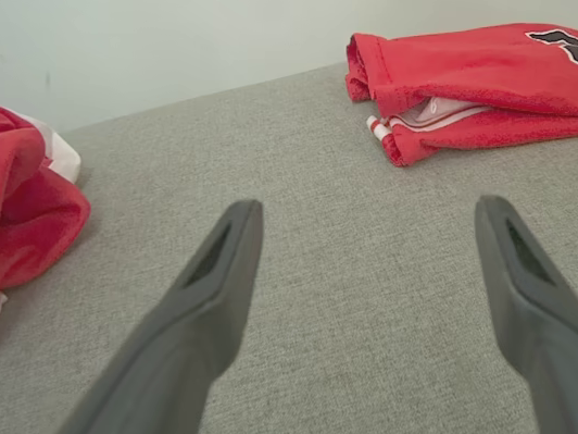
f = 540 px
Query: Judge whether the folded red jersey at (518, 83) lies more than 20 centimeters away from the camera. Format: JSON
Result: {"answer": true}
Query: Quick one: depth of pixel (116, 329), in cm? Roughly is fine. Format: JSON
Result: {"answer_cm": 26}
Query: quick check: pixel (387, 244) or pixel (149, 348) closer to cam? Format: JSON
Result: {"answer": "pixel (149, 348)"}
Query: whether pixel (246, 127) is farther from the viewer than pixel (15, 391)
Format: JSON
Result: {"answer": true}
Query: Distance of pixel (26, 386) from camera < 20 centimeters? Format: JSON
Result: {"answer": false}
